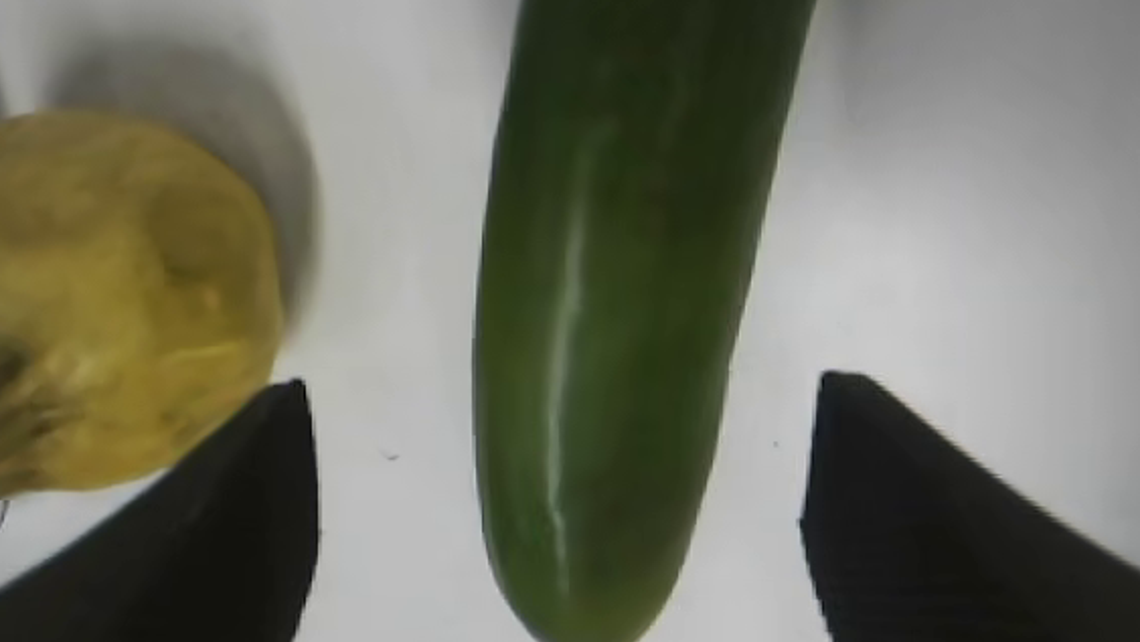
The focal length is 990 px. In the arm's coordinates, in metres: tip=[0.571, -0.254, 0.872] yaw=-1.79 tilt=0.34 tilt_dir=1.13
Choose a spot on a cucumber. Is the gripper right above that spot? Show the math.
Cucumber: at (646, 195)
Going straight down, the gripper lands at: (636, 314)
Gap right in the image ≈ 0.001 m
Gap up in the image ≈ 0.020 m
Image right, in the arm's axes = (cos(yaw), sin(yaw)) = (cos(-1.79), sin(-1.79)) = (-0.217, -0.976)
Image up, in the arm's axes = (-sin(yaw), cos(yaw)) = (0.976, -0.217)
Move = gap right × image right + gap up × image up = 0.001 × (-0.217, -0.976) + 0.020 × (0.976, -0.217) = (0.019, -0.005) m
Goal = tip + move = (0.571, -0.254) + (0.019, -0.005) = (0.590, -0.259) m
Length of the move = √(0.019² + (-0.005)²) = 0.01965 m
Lined up (within 0.02 m)? 0.01965 < 0.02, so yes
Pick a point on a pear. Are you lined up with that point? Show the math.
Pear: at (79, 306)
Going straight down, the gripper lands at: (636, 314)
Gap right in the image ≈ -0.093 m
Gap up in the image ≈ -0.003 m
Image right, in the arm's axes = (cos(yaw), sin(yaw)) = (cos(-1.79), sin(-1.79)) = (-0.217, -0.976)
Image up, in the arm's axes = (-sin(yaw), cos(yaw)) = (0.976, -0.217)
Move = gap right × image right + gap up × image up = -0.093 × (-0.217, -0.976) + (-0.003) × (0.976, -0.217) = (0.017, 0.091) m
Goal = tip + move = (0.571, -0.254) + (0.017, 0.091) = (0.588, -0.163) m
Length of the move = √(0.017² + 0.091²) = 0.093 m
Lined up (within 0.02 m)? 0.093 ≥ 0.02, so no
